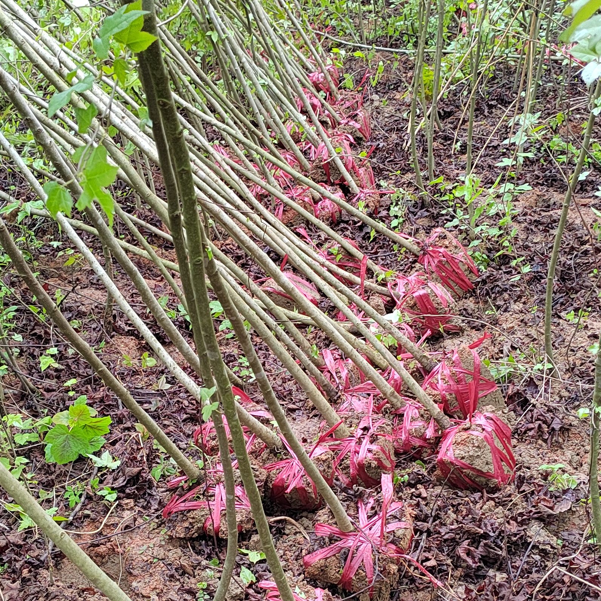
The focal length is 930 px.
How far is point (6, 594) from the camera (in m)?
1.79
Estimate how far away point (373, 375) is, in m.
2.18
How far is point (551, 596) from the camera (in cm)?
183.7
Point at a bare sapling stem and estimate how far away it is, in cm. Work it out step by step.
Pixel: (558, 243)
Endpoints: (549, 370), (591, 111)
Size in the image = √((591 - 549)² + (370 - 111)²) = 262 px
Physical size ≈ 63.6 cm
Depth = focal length · physical size / size in the image = 930 · 63.6 / 262 = 225.8 cm
